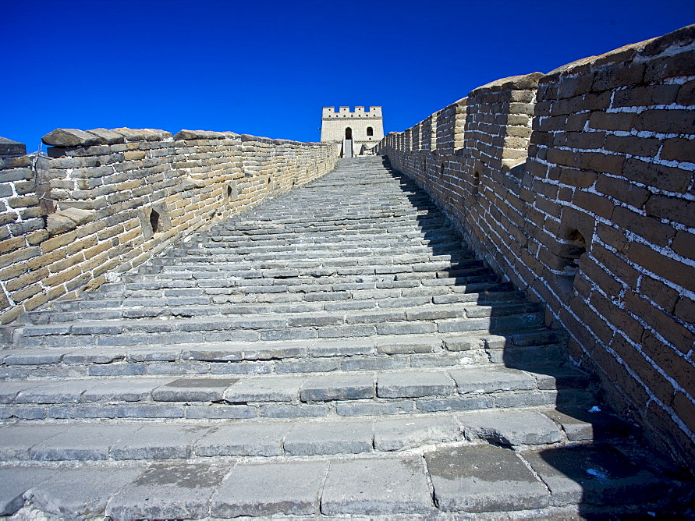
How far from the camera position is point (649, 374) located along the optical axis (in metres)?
2.05

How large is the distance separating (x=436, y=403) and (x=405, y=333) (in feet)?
2.72

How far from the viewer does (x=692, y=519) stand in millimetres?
1664

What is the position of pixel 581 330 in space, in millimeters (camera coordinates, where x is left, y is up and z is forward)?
(-1763, -525, 2681)

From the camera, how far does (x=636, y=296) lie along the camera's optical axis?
2.16m

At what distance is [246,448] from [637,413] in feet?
8.00

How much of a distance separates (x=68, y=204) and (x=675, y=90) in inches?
229

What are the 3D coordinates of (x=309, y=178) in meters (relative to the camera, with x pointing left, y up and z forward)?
(1.44, 3.10, 13.81)

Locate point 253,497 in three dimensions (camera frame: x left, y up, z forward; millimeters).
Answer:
(522, -1313, 2022)

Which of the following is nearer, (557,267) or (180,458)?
(180,458)

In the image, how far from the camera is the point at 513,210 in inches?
150

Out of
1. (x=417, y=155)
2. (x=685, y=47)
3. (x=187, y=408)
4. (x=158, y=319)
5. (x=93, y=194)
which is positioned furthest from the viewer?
(x=417, y=155)

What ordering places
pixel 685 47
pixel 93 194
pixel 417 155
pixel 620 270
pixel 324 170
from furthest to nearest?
pixel 324 170 → pixel 417 155 → pixel 93 194 → pixel 620 270 → pixel 685 47

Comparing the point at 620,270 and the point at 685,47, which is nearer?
the point at 685,47

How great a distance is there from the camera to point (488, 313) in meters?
3.39

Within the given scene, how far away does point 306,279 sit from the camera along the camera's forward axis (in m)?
4.52

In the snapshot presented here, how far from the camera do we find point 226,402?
2782mm

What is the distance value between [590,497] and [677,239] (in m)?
1.42

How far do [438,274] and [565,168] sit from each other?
1823 mm

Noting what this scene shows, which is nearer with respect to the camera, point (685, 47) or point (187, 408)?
point (685, 47)

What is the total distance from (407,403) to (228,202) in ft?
21.5

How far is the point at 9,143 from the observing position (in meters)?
3.78

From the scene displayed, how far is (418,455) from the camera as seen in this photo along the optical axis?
2.25m
